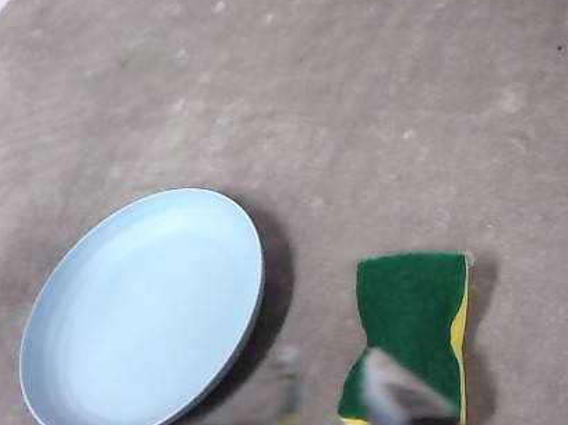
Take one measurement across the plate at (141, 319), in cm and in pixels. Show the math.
Actual span ≈ 19.8 cm
Edges: (38, 421), (246, 213)
Apparent span = √((246 − 38)² + (421 − 213)²) = 294 px
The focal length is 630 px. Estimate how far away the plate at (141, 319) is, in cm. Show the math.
Distance from the camera = focal length × actual span ÷ apparent span = 630 × 19.8 ÷ 294 = 42.4 cm
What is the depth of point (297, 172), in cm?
49.4
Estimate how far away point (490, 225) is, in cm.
39.8
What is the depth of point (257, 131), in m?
0.539
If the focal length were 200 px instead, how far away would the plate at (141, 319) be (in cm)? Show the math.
Distance from the camera = focal length × actual span ÷ apparent span = 200 × 19.8 ÷ 294 = 13.5 cm
